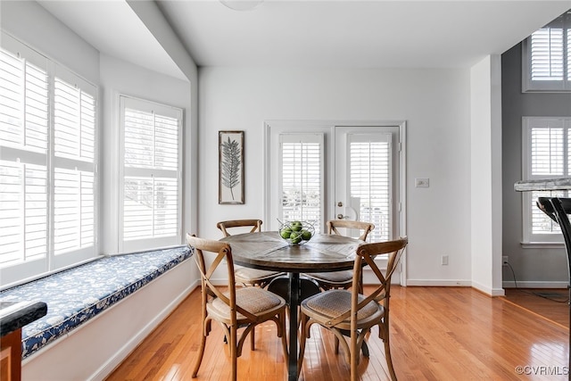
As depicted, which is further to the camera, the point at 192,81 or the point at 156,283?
the point at 192,81

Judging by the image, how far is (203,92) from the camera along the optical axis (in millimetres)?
3426

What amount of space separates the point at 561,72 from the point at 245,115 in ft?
13.0

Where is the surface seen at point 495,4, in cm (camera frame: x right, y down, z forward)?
(181, -160, 235)

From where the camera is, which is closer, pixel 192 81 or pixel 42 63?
pixel 42 63

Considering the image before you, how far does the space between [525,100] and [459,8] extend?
1.87 m

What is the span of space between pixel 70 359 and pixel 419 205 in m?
3.57

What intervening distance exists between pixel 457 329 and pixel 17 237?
3.39m

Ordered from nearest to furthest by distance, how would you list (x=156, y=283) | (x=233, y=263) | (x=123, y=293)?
(x=233, y=263), (x=123, y=293), (x=156, y=283)

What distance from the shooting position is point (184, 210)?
321 centimetres

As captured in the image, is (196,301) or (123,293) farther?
(196,301)

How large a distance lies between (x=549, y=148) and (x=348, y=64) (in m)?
2.72

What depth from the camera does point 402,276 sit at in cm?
348

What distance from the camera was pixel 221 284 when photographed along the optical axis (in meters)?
3.43

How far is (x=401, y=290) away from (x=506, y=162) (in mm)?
2069

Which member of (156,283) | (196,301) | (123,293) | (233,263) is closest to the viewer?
(233,263)

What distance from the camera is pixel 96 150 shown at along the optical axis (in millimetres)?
2590

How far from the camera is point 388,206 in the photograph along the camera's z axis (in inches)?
136

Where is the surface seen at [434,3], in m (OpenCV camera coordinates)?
(1.27, -1.60, 2.32)

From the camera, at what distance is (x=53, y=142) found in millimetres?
2074

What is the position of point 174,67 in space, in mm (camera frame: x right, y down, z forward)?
(-1151, -1275, 2826)

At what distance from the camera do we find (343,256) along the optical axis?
5.40 ft

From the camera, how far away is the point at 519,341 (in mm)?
2176
